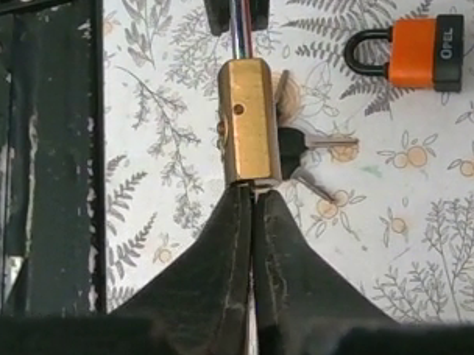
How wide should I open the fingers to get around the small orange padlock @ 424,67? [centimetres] Approximately 4.3 cm.
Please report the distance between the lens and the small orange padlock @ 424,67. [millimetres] Approximately 397 mm.
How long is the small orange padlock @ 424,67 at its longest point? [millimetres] Approximately 73 mm.
